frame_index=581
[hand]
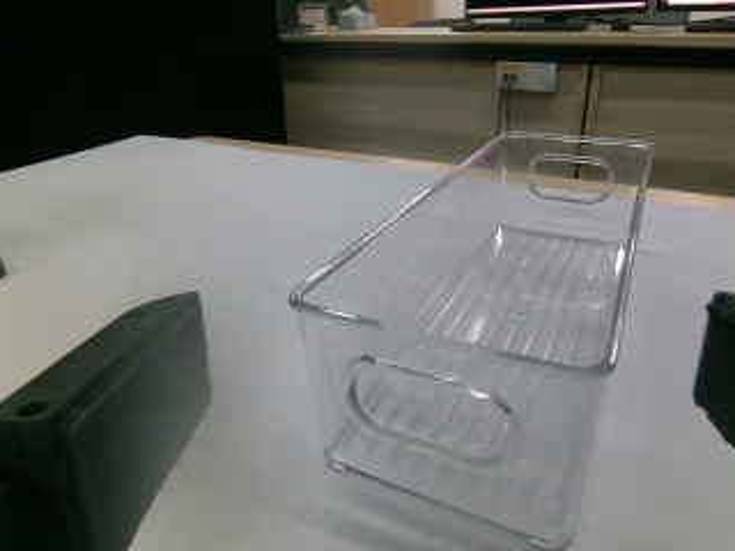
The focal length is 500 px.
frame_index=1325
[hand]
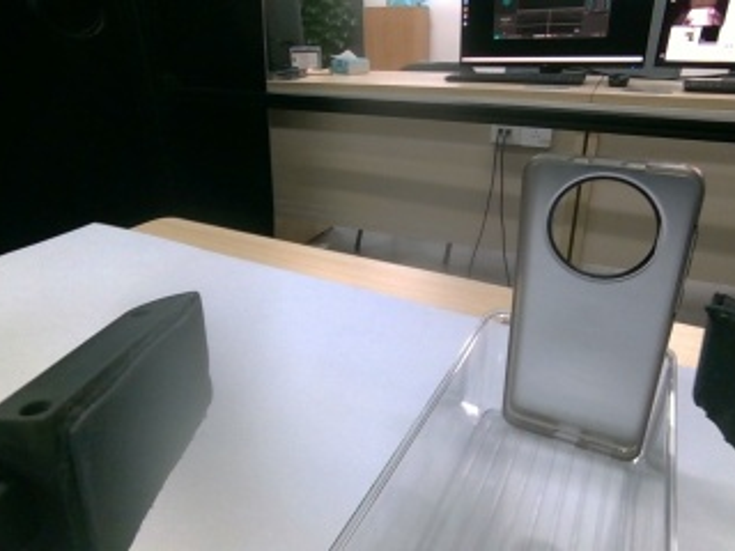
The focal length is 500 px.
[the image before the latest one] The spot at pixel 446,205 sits 26.9 centimeters from the camera.
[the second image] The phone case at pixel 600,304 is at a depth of 24.7 centimeters.
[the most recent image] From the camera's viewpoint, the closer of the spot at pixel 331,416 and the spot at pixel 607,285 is the spot at pixel 607,285.
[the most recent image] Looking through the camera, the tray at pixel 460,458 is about 27.7 centimeters away.
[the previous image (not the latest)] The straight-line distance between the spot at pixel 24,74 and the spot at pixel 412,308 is 133.8 centimeters.
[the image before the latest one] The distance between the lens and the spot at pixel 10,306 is 32.0 centimeters.
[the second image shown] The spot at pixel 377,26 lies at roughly 386.9 centimeters from the camera.
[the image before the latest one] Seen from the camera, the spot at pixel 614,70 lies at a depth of 132.0 centimeters.
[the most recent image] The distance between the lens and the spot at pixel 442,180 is 157.2 centimeters.
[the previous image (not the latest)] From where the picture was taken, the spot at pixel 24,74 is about 120.6 centimeters away.
